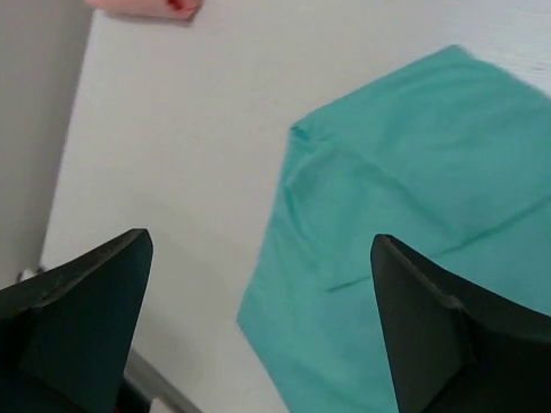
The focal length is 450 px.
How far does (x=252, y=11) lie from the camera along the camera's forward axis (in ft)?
1.709

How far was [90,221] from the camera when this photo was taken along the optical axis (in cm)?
71.6

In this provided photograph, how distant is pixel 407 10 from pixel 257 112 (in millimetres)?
195

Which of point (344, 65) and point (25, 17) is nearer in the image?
point (344, 65)

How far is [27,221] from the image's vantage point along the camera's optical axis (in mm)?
800

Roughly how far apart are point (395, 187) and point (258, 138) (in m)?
0.176

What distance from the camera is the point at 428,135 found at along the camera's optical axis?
0.402 m

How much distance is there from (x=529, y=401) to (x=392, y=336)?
0.225ft

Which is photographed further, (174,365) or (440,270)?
(174,365)

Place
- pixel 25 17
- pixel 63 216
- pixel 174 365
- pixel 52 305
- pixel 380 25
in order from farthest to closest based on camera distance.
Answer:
1. pixel 63 216
2. pixel 25 17
3. pixel 174 365
4. pixel 380 25
5. pixel 52 305

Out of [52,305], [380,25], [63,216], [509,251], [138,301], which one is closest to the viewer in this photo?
[52,305]

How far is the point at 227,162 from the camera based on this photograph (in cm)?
54.5

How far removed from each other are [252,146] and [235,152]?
27 millimetres

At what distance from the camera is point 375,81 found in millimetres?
432

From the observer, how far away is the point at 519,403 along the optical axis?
63mm

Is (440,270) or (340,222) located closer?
(440,270)

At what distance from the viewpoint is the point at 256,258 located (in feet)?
1.709

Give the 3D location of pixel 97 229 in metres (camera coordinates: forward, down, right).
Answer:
(0.705, 0.037, -0.282)

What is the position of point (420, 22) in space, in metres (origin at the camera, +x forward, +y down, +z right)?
(0.406, -0.172, 0.135)

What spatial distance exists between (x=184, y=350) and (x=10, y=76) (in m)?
0.505

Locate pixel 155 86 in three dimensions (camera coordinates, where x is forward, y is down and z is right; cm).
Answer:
(62.5, -17.0, -17.0)

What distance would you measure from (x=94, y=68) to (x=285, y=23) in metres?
0.374

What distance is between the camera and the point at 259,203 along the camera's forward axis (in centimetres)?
51.7
